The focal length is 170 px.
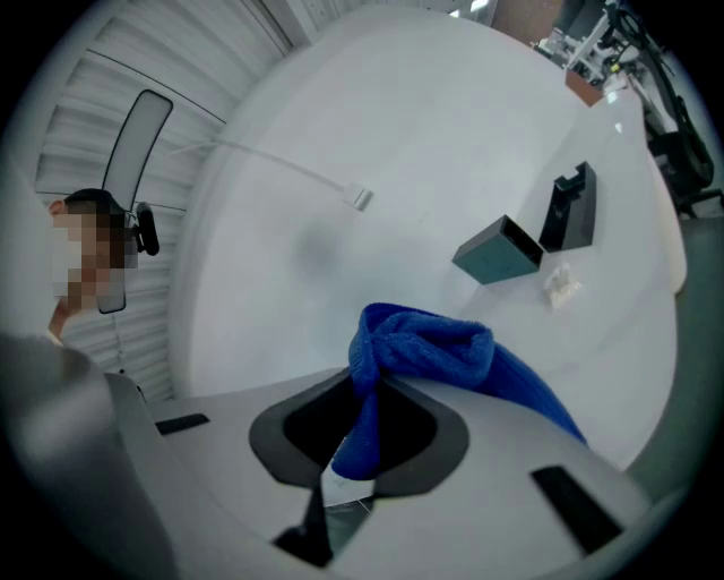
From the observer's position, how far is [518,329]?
295 millimetres

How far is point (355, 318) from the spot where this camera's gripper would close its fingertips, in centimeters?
57.2

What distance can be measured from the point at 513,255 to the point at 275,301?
0.888 meters

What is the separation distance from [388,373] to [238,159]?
123.8 centimetres

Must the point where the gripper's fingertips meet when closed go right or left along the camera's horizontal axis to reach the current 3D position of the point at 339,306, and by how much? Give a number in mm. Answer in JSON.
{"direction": "left", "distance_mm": 92}

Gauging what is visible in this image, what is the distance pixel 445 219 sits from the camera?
55.6 centimetres

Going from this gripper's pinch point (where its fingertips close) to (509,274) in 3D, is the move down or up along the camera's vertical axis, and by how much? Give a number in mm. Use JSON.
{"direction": "up", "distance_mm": 89}

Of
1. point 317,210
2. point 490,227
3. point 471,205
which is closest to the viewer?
point 490,227

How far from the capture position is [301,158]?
630 mm

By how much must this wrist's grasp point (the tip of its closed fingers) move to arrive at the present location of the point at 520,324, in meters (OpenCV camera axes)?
(0.352, 0.028, 0.188)

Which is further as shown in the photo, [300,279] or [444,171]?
[300,279]

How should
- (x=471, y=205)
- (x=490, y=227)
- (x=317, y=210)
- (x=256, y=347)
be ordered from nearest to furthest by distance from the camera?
1. (x=490, y=227)
2. (x=471, y=205)
3. (x=317, y=210)
4. (x=256, y=347)

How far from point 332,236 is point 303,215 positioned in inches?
6.35

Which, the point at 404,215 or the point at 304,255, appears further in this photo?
the point at 304,255

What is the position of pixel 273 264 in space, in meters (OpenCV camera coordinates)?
(-0.417, -0.106, 0.724)

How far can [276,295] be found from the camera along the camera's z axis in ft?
2.429

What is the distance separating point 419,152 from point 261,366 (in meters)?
1.278

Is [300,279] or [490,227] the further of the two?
[300,279]

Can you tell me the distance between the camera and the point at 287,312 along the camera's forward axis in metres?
0.739

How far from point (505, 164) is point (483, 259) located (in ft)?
1.529

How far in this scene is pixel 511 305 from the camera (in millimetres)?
351

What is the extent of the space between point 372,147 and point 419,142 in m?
0.184

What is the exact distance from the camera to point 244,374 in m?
0.883

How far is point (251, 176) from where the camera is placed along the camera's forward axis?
0.696 metres

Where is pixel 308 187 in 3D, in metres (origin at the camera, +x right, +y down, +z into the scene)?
(-0.237, -0.423, 0.642)

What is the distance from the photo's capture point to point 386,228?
0.604 metres

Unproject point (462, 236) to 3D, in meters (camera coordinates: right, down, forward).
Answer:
(0.350, -0.184, 0.551)
